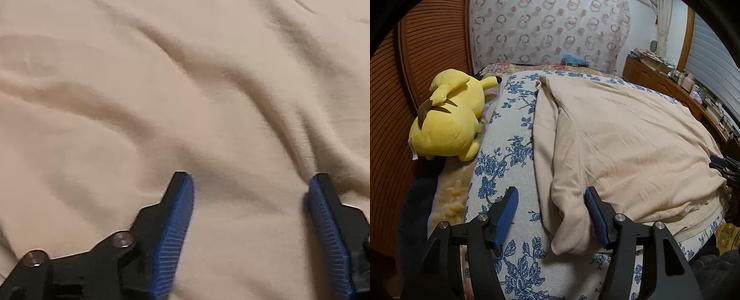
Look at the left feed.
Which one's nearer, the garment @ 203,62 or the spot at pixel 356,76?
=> spot at pixel 356,76
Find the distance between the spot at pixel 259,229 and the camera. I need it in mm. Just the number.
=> 114
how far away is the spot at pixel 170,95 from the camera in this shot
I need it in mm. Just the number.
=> 165
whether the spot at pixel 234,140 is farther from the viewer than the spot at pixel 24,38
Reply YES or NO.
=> NO
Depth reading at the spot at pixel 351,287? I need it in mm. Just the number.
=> 66
